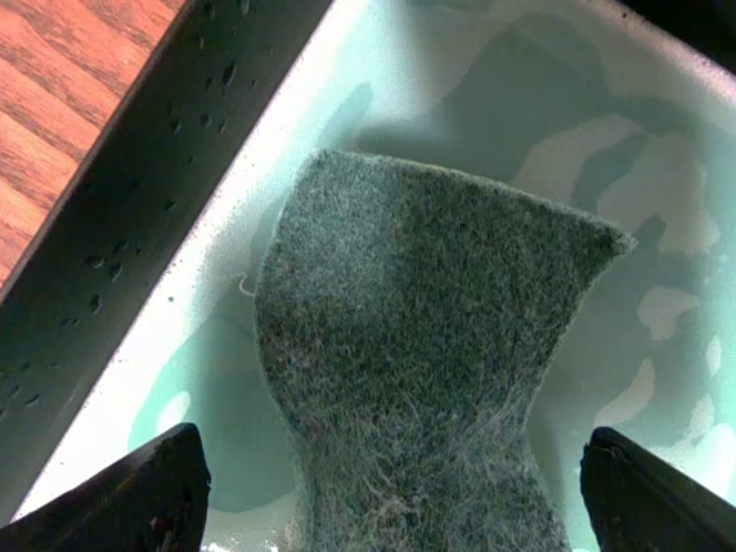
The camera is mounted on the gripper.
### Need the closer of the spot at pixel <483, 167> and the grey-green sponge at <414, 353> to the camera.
grey-green sponge at <414, 353>

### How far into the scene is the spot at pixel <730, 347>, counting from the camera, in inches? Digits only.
4.8

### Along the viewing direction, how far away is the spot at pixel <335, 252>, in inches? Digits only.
3.7

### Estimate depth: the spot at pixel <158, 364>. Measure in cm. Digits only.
11.4

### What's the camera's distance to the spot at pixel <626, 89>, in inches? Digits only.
4.8

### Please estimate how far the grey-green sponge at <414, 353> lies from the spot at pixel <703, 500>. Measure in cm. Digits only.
4.8

